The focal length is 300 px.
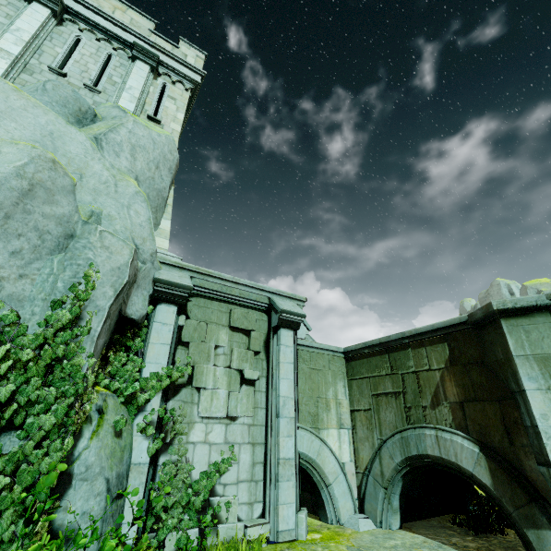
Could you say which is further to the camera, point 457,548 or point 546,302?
point 457,548

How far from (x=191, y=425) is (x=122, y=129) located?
7.69 m

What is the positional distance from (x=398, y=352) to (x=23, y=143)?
9.77 meters

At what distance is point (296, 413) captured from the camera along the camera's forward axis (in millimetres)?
8466

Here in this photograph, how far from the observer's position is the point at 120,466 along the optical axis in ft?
16.7

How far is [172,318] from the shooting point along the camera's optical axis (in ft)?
23.1

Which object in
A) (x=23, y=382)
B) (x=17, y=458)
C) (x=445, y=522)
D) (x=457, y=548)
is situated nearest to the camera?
(x=17, y=458)

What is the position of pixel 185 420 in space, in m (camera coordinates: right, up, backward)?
(-2.07, -3.30, -6.75)

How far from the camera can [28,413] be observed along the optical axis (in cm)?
379

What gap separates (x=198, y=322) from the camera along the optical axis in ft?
25.4

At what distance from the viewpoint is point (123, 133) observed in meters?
7.73

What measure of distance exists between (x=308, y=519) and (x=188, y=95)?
1524 cm

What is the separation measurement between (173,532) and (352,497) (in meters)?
5.18

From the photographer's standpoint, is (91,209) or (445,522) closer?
(91,209)

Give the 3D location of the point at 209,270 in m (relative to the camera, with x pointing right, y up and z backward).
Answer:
(-1.84, 0.13, -8.20)

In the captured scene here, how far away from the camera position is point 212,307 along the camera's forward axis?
8185mm

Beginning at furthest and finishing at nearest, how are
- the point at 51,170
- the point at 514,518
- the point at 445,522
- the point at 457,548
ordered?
the point at 445,522 → the point at 457,548 → the point at 514,518 → the point at 51,170

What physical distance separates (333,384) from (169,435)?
5463 millimetres

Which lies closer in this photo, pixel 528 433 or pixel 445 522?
pixel 528 433

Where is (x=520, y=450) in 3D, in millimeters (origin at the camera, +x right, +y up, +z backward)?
(4862, -3492, -5983)

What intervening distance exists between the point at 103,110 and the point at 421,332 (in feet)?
36.8

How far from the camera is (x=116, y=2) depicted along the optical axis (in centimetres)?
1128

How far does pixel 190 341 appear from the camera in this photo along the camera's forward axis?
7.43 m
